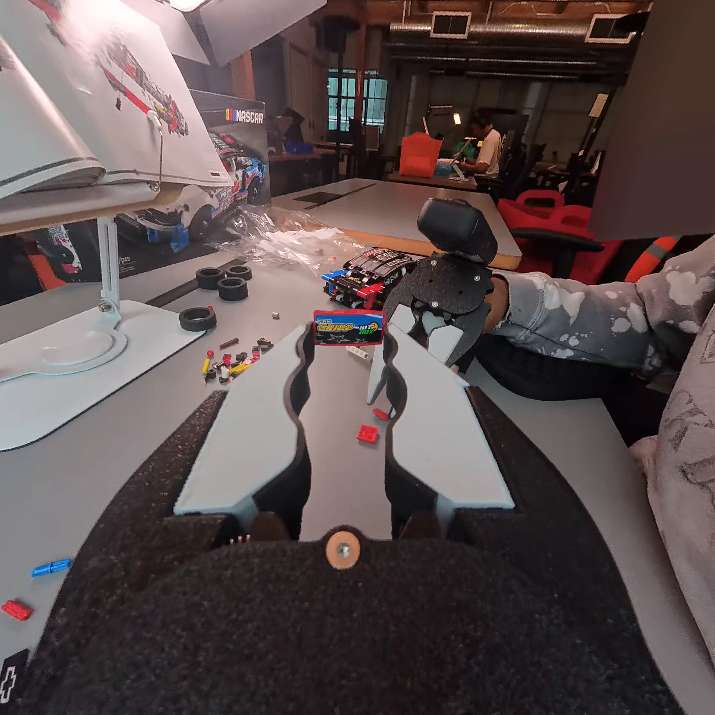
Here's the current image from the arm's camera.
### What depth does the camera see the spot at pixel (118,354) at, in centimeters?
Looks like 33.3cm.

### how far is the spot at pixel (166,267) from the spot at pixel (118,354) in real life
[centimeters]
The distance is about 28.4cm.

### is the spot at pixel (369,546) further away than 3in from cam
no

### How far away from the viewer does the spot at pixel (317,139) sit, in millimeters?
The camera is 4559mm from the spot at pixel (317,139).

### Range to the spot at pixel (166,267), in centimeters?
55.0cm from the camera.

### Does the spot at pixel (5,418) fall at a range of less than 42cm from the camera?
yes

